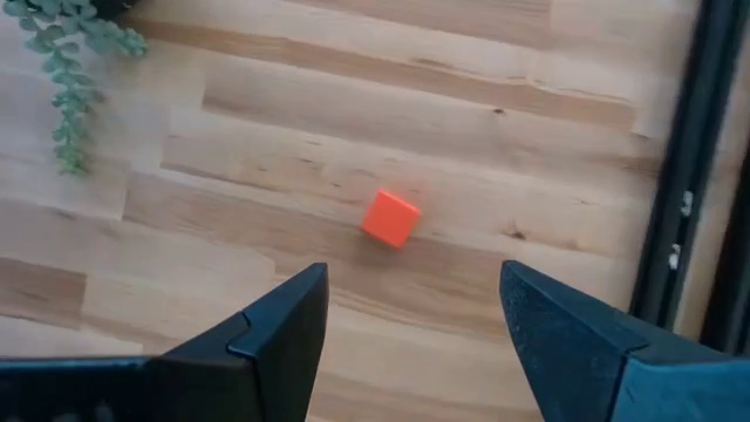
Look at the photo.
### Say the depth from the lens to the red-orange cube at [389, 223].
About 25.4 cm.

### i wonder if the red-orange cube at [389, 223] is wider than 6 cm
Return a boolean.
False

